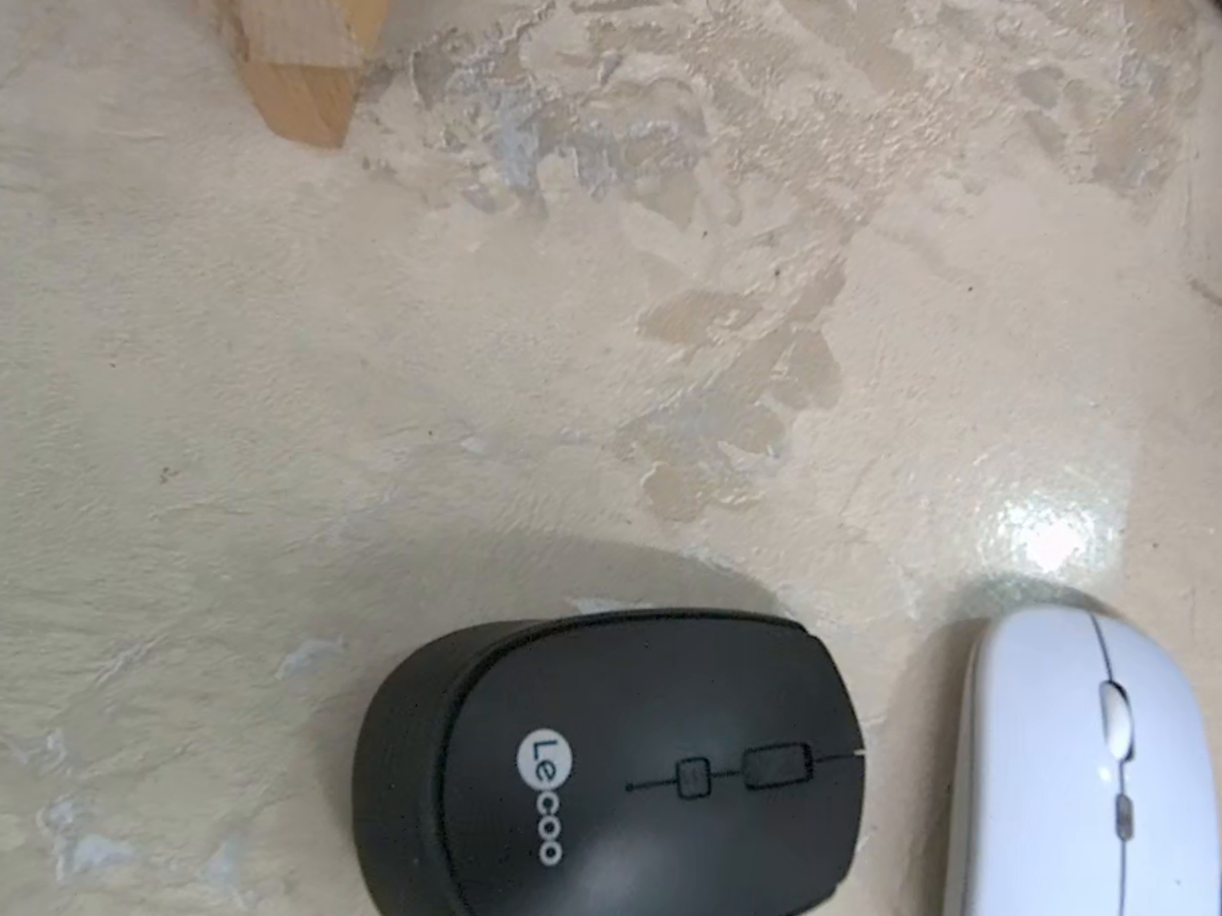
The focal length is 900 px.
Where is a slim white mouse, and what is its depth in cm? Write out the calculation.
Position in the image: (1083, 881)
Edge pixels: (945, 892), (1218, 913)
Apparent span = √((1218 − 945)² + (913 − 892)²) = 274 px
Physical span ≈ 5.6 cm
Depth = focal length × physical span / apparent span = 900 × 5.6 / 274 = 18.4 cm
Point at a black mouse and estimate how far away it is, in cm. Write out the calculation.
Position in the image: (609, 774)
Edge pixels: (352, 810), (863, 764)
Apparent span = √((863 − 352)² + (810 − 764)²) = 513 px
Physical span ≈ 9.3 cm
Depth = focal length × physical span / apparent span = 900 × 9.3 / 513 = 16.3 cm
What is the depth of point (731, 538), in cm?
19.4
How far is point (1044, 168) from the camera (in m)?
0.230
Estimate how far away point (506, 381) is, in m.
0.188
